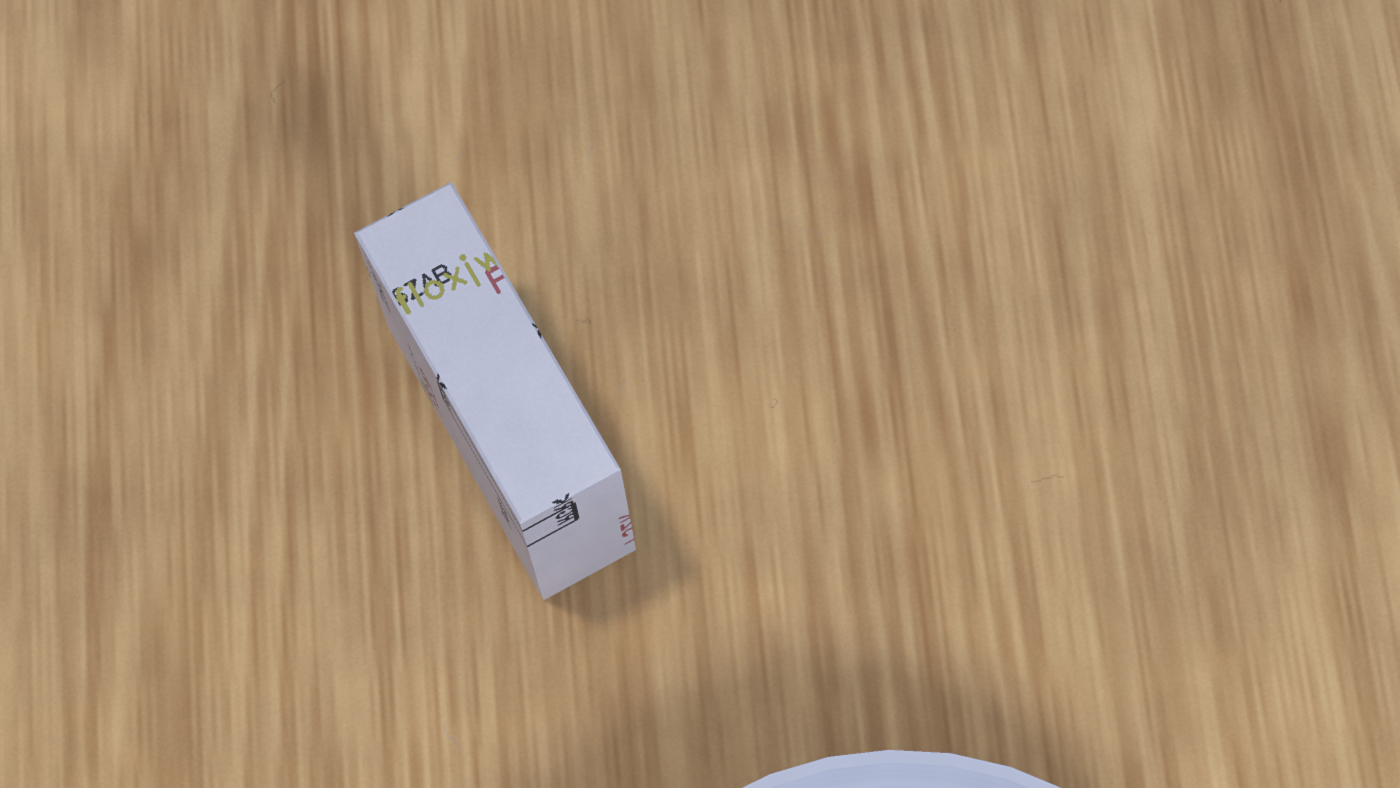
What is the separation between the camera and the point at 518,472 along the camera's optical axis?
72.1 cm

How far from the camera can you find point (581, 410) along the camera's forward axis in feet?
2.382

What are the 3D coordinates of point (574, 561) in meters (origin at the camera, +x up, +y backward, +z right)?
(-0.043, -0.764, -0.032)

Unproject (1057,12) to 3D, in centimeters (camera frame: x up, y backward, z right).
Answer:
(10.6, -83.3, 9.9)

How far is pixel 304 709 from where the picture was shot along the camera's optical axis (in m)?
0.772

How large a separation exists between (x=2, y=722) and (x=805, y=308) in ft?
0.776

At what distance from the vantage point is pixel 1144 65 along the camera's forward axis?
826mm

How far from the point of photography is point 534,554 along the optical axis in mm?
743

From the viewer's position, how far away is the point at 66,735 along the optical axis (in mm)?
772

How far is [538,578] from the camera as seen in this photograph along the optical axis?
0.761 meters

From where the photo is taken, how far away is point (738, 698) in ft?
2.521

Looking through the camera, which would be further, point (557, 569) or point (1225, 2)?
point (1225, 2)

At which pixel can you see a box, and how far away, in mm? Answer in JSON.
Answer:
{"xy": [498, 390], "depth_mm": 729}

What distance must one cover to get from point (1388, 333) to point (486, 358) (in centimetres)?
24.4

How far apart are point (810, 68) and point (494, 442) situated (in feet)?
0.548

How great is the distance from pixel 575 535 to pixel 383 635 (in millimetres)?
66

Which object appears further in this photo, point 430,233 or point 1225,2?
point 1225,2

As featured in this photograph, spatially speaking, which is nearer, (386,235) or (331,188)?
(386,235)
